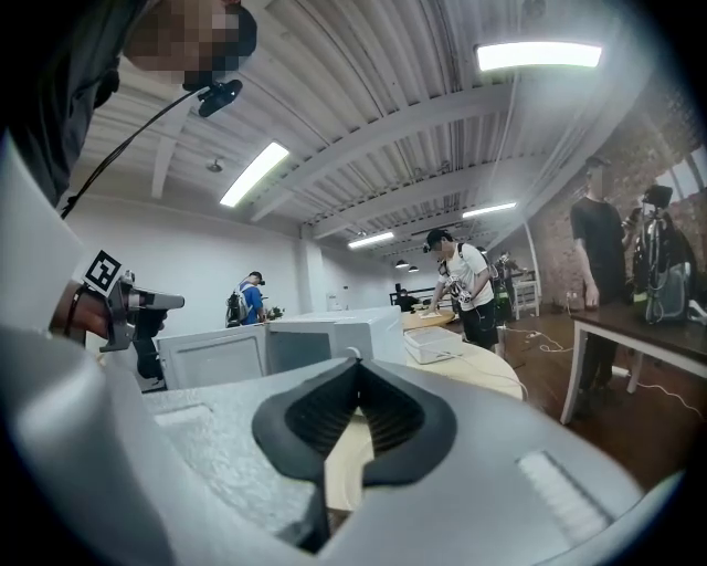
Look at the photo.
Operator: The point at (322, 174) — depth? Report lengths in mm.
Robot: 1849 mm
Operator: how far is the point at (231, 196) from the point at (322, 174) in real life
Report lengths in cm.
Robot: 110.2 cm
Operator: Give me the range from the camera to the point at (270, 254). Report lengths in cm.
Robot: 304.2 cm
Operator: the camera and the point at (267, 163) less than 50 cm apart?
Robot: no
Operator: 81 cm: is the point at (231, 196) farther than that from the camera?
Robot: yes
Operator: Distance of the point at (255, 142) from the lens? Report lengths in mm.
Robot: 1398 mm
